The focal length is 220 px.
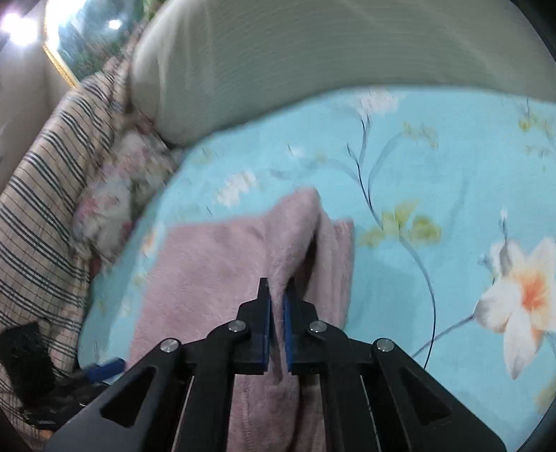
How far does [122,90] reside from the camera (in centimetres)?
39.3

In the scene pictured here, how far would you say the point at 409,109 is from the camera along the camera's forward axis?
0.673 ft

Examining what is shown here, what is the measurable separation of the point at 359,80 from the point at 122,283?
0.562 meters

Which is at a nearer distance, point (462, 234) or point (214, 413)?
point (214, 413)

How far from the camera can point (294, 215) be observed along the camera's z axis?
0.414 ft

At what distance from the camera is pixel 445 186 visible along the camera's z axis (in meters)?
0.141

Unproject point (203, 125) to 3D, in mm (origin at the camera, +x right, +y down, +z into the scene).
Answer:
(-171, -234, 451)

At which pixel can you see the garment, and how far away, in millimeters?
(213, 271), 179 millimeters

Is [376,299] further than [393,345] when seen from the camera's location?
Yes

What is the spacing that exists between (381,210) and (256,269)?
11.0cm

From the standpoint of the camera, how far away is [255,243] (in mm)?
177

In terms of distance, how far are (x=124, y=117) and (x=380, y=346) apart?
70.1 centimetres

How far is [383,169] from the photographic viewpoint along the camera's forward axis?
0.607ft

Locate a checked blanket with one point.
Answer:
(39, 214)

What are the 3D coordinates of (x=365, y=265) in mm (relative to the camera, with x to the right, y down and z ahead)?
(63, 28, 147)

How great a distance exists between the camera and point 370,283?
0.452 feet

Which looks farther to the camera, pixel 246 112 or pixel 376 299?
pixel 246 112

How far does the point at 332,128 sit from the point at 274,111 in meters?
0.149

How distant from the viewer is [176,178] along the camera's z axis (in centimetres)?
48.1
